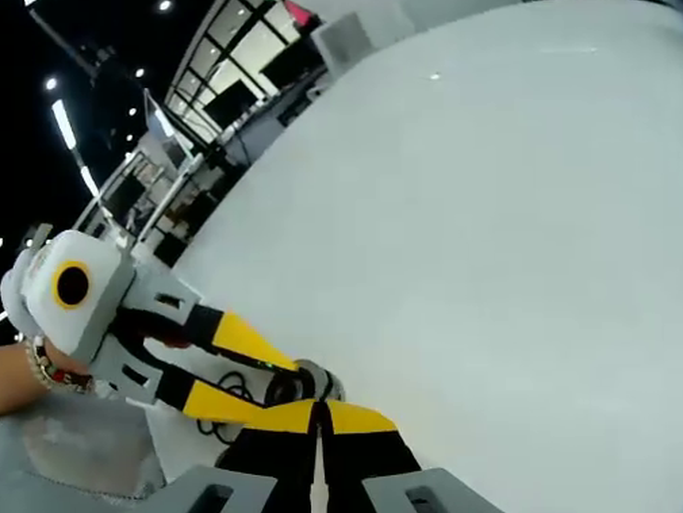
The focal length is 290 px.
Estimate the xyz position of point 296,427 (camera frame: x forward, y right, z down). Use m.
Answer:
(0.077, -0.013, 0.053)

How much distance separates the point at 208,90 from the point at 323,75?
2.837 metres

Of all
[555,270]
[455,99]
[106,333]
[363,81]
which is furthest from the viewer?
[363,81]

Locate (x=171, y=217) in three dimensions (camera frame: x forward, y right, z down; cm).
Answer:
(364.2, -248.6, -58.6)

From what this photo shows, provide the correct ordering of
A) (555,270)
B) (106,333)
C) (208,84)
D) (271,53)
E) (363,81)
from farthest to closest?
(208,84), (271,53), (363,81), (106,333), (555,270)

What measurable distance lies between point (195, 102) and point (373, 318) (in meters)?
5.206

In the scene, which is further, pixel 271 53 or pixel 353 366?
pixel 271 53

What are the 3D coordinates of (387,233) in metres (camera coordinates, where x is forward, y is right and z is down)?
(0.201, 0.033, -0.016)

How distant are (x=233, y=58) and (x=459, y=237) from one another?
4209 mm

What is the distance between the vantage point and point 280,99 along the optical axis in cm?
188.0

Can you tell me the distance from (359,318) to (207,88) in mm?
4864

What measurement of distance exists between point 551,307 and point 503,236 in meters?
0.052

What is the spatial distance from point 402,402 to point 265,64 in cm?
394.4

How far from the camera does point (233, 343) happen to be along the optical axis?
13.8 centimetres

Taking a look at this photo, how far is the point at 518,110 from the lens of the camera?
0.195m

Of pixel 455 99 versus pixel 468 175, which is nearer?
pixel 468 175

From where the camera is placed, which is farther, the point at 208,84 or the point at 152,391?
the point at 208,84

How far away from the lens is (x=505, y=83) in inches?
9.26

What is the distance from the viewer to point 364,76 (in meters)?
0.648

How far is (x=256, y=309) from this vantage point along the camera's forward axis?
0.782 ft

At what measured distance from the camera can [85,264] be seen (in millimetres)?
119

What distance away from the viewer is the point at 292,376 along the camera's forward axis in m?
0.137

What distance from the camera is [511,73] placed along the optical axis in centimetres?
24.0
